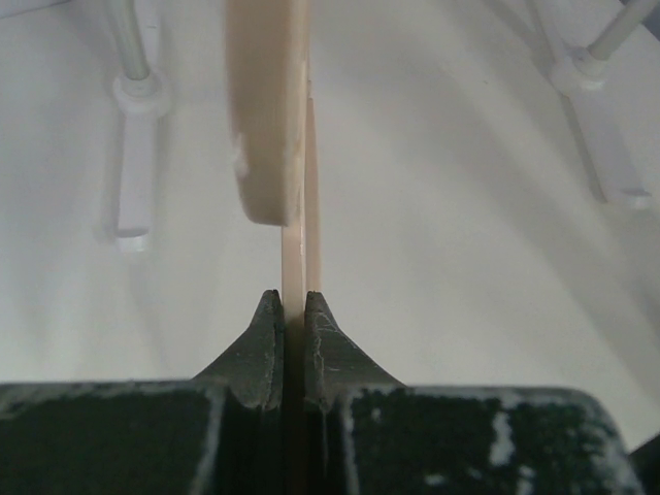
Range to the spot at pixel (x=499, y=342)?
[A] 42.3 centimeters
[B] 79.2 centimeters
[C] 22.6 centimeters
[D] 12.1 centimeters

A

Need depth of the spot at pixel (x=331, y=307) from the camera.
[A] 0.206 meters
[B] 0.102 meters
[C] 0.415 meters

C

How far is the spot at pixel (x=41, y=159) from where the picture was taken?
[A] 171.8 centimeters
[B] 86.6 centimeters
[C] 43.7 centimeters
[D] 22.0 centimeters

C

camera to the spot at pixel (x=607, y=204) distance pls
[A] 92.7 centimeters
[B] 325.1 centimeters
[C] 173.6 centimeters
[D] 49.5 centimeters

D

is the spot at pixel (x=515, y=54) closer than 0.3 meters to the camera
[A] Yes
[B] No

B

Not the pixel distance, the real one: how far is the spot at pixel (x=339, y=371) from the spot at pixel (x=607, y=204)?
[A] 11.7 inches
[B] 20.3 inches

B

